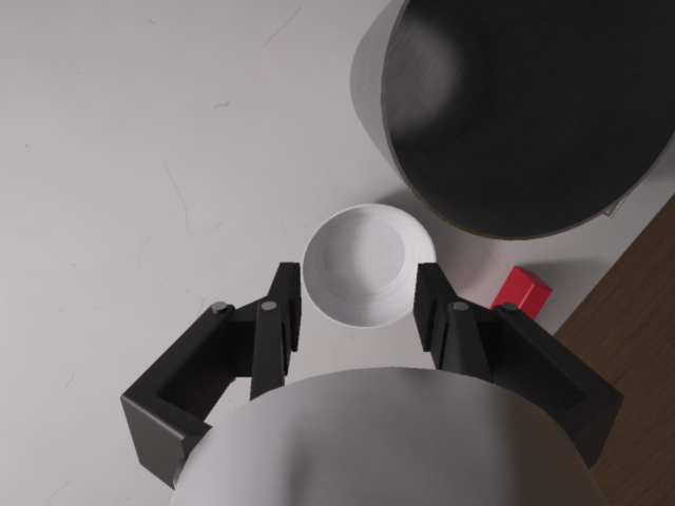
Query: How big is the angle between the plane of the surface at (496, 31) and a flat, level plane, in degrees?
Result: 87 degrees
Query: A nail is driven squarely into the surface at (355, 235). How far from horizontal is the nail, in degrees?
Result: 90 degrees
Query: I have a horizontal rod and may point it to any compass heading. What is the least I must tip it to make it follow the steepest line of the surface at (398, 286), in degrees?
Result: 50 degrees
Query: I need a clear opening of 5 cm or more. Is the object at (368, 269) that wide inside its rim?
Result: Yes
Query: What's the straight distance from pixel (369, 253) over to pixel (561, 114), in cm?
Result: 14 cm
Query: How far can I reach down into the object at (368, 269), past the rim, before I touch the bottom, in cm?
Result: 2 cm
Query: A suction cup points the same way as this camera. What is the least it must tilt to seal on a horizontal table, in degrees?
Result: 22 degrees
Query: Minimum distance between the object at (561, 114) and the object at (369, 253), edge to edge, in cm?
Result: 3 cm
